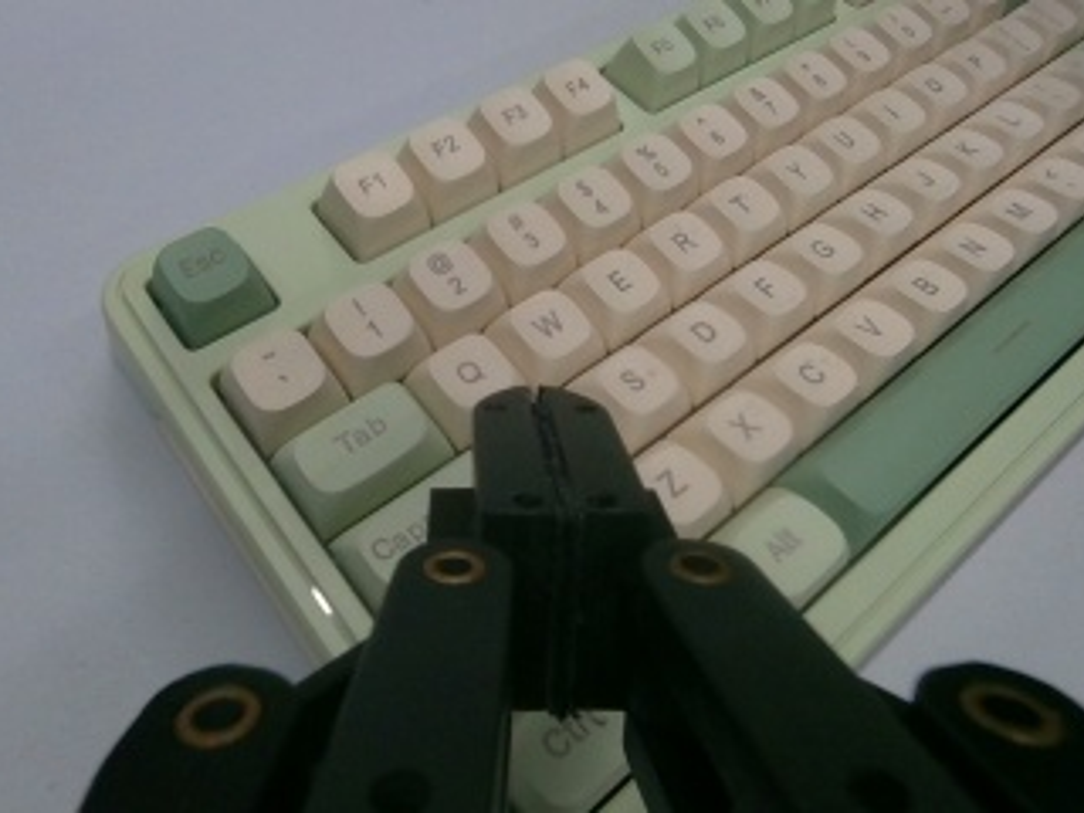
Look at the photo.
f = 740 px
If someone looks at this photo as it is, which side, right or left, should they search for the green Esc key at 211,289?
Left.
Pulling the keyboard at 794,228 to centre it in the picture: is the leading edge its right or left side?
Left.
If the arm reached for the image centre instead of the keyboard at 794,228, which way would it need to shift to reach the keyboard at 794,228, left or right?
Right.
